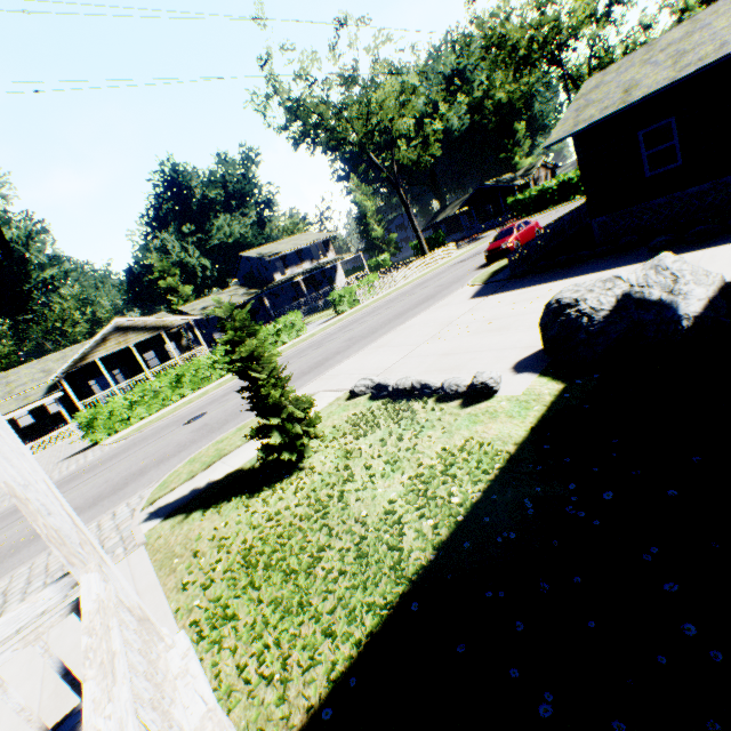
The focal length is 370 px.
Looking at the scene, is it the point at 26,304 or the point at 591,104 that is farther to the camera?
the point at 26,304

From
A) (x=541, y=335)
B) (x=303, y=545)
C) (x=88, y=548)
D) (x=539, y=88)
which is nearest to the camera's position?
(x=88, y=548)

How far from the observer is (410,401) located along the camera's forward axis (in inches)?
319

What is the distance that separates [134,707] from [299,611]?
107 inches

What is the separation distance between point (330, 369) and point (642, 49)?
18.7 meters

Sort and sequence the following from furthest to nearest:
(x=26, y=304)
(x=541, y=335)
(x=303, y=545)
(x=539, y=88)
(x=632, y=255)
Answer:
(x=539, y=88) > (x=26, y=304) > (x=632, y=255) > (x=541, y=335) > (x=303, y=545)

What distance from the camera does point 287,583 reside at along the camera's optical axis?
4684 millimetres

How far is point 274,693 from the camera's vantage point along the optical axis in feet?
11.0

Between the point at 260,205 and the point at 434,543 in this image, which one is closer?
the point at 434,543

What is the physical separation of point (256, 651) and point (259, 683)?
0.39 metres

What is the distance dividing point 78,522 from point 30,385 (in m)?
35.5

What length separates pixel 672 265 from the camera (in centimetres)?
629

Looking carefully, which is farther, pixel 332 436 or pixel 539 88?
pixel 539 88

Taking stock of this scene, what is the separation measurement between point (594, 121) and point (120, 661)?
17.6m

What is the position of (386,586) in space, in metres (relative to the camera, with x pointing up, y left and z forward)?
(-2.43, -0.23, 4.02)

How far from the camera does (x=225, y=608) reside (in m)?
4.69

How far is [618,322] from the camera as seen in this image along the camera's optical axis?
5977 mm

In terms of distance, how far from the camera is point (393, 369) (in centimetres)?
1111

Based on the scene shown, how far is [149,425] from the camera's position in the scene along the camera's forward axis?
60.6ft

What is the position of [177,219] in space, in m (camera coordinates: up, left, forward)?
(24.06, 31.04, 60.38)

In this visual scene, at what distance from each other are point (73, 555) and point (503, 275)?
1791 centimetres

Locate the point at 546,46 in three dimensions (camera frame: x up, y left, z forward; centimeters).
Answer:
(3884, -2203, 4447)

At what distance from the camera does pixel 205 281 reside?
189 feet
